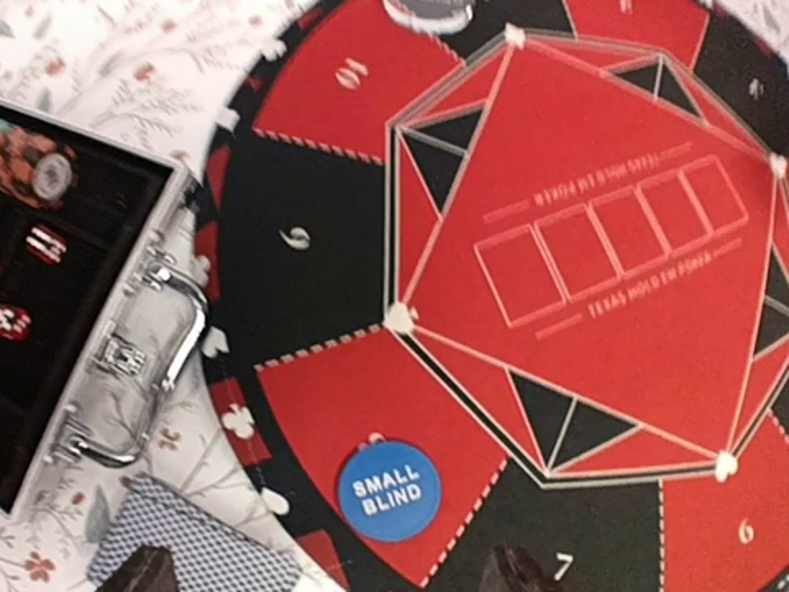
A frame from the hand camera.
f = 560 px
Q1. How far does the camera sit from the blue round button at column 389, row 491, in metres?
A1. I'd estimate 0.252 metres.

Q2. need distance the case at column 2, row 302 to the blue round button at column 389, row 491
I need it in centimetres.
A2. Around 23.7 centimetres, point to point.

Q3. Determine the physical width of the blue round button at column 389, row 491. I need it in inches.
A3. Close to 1.9 inches.

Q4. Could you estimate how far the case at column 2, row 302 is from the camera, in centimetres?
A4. About 28.6 centimetres from the camera.

